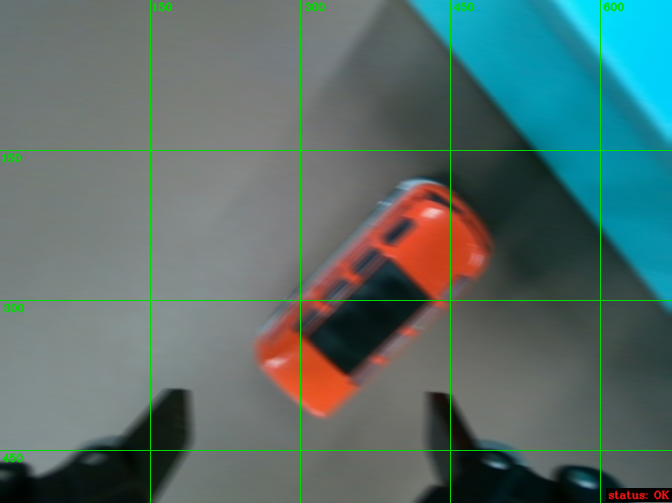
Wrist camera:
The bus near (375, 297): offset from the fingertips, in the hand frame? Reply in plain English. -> From the current fingertip position, the bus near (375, 297) is reached by moving 26 mm right, 40 mm up and 12 mm forward.
